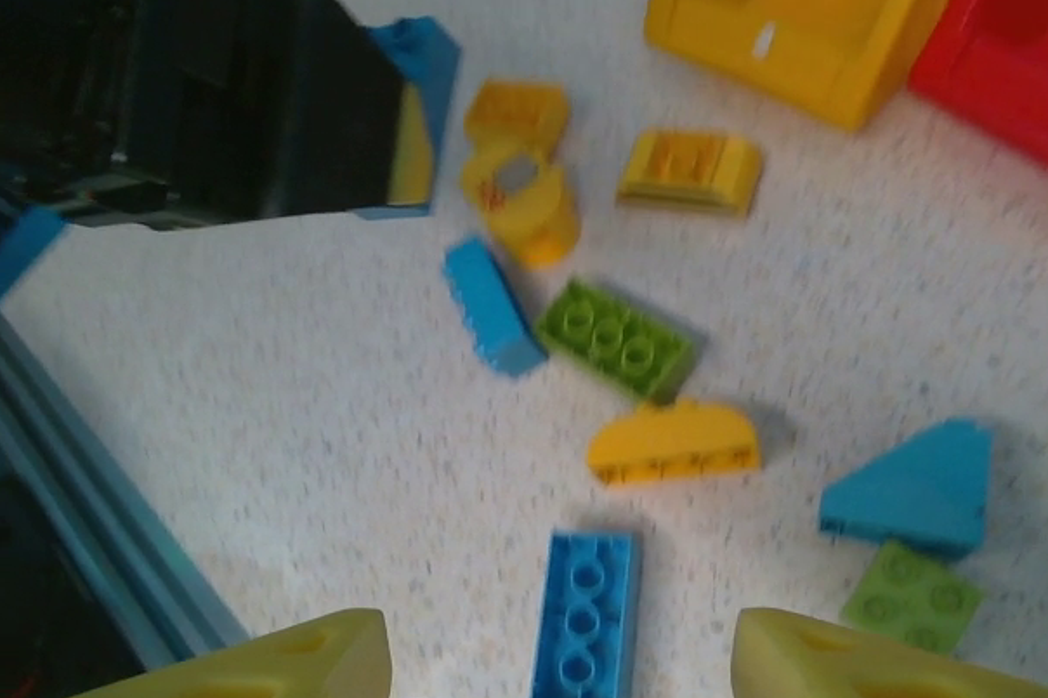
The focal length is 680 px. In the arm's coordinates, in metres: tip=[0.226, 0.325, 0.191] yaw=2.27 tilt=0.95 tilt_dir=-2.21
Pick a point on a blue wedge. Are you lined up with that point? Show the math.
Blue wedge: at (911, 488)
Where the gripper would land if lowered straight down: (711, 689)
Gap right in the picture ≈ 0.075 m
Gap up in the picture ≈ 0.056 m
Picture right, in the arm's axes = (cos(yaw), sin(yaw)) = (cos(2.27), sin(2.27)) = (-0.644, 0.765)
Picture up, in the arm's axes = (-sin(yaw), cos(yaw)) = (-0.765, -0.644)
Move = gap right × picture right + gap up × picture up = 0.075 × (-0.644, 0.765) + 0.056 × (-0.765, -0.644) = (-0.091, 0.021) m
New position = tip + move = (0.226, 0.325) + (-0.091, 0.021) = (0.135, 0.346) m
Distance to move = √((-0.091)² + 0.021²) = 0.093 m
Lined up (within 0.02 m)? 0.093 ≥ 0.02, so no
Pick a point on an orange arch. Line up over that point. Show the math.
Orange arch: at (674, 443)
Where the gripper would land if lowered straight down: (711, 689)
Gap right in the picture ≈ -0.001 m
Gap up in the picture ≈ 0.082 m
Picture right, in the arm's axes = (cos(yaw), sin(yaw)) = (cos(2.27), sin(2.27)) = (-0.644, 0.765)
Picture up, in the arm's axes = (-sin(yaw), cos(yaw)) = (-0.765, -0.644)
Move = gap right × picture right + gap up × picture up = -0.001 × (-0.644, 0.765) + 0.082 × (-0.765, -0.644) = (-0.062, -0.054) m
New position = tip + move = (0.226, 0.325) + (-0.062, -0.054) = (0.164, 0.271) m
Distance to move = √((-0.062)² + (-0.054)²) = 0.082 m
Lined up to begin with (within 0.02 m)? 0.082 ≥ 0.02, so no
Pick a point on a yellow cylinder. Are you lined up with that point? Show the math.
Yellow cylinder: at (526, 202)
Where the gripper would land if lowered straight down: (711, 689)
Gap right in the picture ≈ -0.056 m
Gap up in the picture ≈ 0.205 m
Picture right, in the arm's axes = (cos(yaw), sin(yaw)) = (cos(2.27), sin(2.27)) = (-0.644, 0.765)
Picture up, in the arm's axes = (-sin(yaw), cos(yaw)) = (-0.765, -0.644)
Move = gap right × picture right + gap up × picture up = -0.056 × (-0.644, 0.765) + 0.205 × (-0.765, -0.644) = (-0.121, -0.175) m
New position = tip + move = (0.226, 0.325) + (-0.121, -0.175) = (0.105, 0.150) m
Distance to move = √((-0.121)² + (-0.175)²) = 0.213 m
Lined up (within 0.02 m)? 0.213 ≥ 0.02, so no
